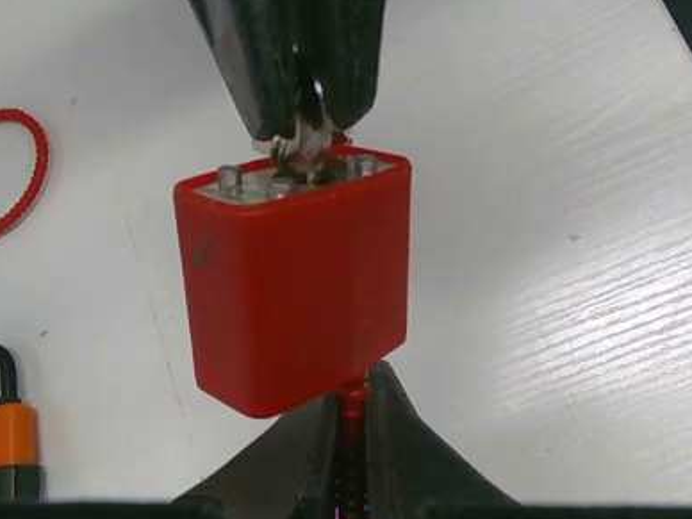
depth at the spot at [436, 20] (m):
0.288
the spot at [400, 361] distance from the spot at [436, 20] (m):
0.140
spatial distance the spot at [288, 172] to the spot at [585, 461] (m):
0.191
line length the spot at [284, 350] to the spot at [409, 56] (m):
0.222
